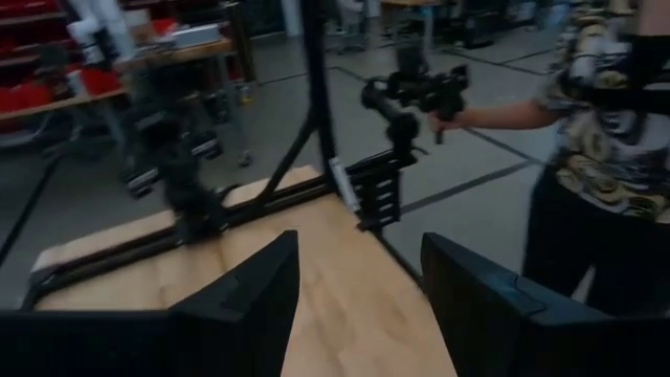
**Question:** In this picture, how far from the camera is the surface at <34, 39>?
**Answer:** approximately 321.8cm

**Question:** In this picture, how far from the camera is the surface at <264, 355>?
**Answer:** approximately 6.9cm

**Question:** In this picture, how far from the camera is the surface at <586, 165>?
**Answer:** approximately 74.0cm

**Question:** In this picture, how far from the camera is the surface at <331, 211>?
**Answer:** approximately 88.9cm

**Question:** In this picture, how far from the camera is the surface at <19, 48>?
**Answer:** approximately 319.5cm

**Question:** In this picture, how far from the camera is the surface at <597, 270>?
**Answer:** approximately 85.9cm

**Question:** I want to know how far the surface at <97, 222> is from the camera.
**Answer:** approximately 247.8cm

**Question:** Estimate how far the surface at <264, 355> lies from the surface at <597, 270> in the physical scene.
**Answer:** approximately 105.7cm

